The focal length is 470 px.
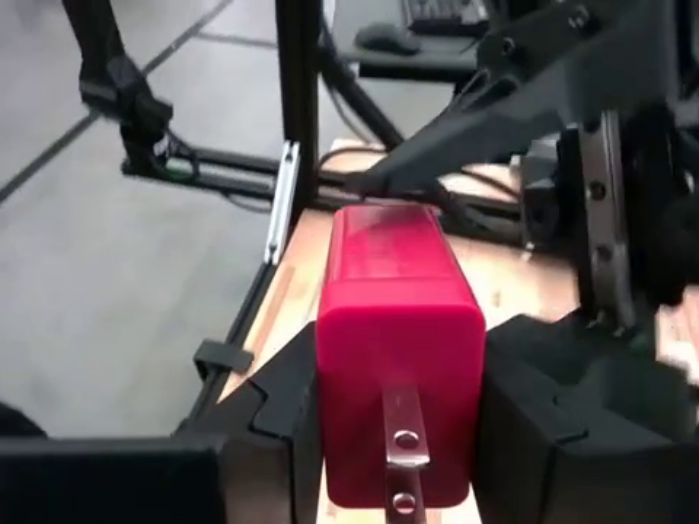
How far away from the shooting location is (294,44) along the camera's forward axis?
51.3 cm

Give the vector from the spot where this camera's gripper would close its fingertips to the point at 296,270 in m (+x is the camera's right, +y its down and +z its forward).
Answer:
(-0.076, -0.009, 0.482)

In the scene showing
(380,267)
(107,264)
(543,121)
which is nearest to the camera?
(380,267)

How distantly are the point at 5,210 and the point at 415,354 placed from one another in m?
2.331

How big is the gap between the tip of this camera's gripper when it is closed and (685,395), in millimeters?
93

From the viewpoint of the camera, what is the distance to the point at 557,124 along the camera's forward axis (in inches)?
4.52

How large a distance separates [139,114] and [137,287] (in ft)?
4.248

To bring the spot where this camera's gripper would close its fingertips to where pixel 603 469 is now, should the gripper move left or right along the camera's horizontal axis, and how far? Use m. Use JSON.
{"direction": "right", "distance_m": 0.018}

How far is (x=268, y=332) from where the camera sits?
1.726 ft

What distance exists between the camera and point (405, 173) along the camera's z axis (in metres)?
0.114

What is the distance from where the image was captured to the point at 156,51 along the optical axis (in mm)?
2720

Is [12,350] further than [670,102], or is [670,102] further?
[12,350]

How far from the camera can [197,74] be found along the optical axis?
101.64 inches

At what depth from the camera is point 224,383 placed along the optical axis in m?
0.479

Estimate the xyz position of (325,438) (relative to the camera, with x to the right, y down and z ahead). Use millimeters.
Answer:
(-4, 31, 83)

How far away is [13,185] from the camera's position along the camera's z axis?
200.4cm

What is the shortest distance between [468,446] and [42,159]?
2.545 metres

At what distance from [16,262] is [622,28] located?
2079 mm

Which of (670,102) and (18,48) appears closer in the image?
(670,102)

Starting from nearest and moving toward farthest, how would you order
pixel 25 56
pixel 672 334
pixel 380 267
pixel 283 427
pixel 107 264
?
pixel 283 427 < pixel 380 267 < pixel 672 334 < pixel 107 264 < pixel 25 56

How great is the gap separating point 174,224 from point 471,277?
156.1 cm

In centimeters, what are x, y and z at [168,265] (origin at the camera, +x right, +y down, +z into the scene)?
(-67.1, 1.4, 174.1)

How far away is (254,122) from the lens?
90.08 inches

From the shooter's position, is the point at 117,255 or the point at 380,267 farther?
the point at 117,255

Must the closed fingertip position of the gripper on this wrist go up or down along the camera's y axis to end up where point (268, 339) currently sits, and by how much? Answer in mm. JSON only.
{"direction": "down", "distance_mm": 67}

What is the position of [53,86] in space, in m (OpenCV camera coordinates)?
(-1.612, -0.954, 2.545)

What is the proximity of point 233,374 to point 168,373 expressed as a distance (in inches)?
43.15
